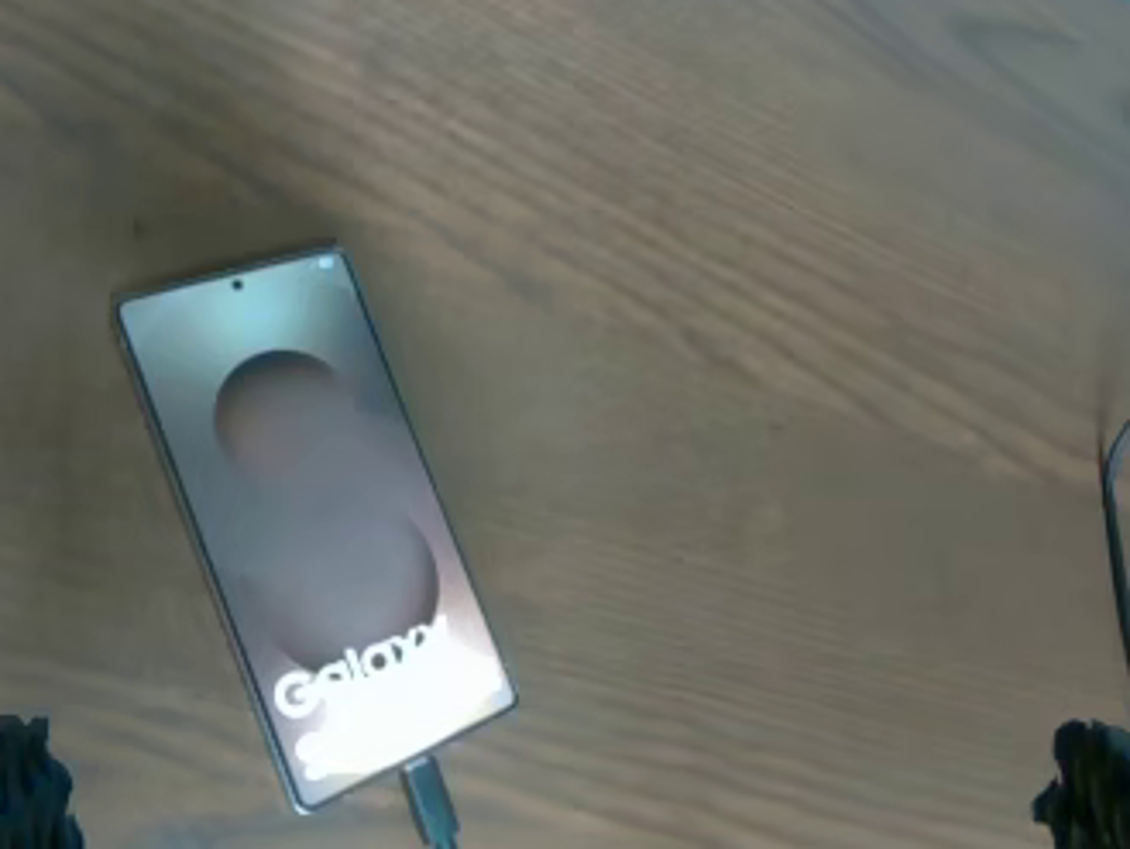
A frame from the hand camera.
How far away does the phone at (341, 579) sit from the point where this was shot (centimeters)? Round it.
34 centimeters
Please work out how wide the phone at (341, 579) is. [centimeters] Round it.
7 centimeters
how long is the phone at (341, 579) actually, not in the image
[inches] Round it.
6 inches
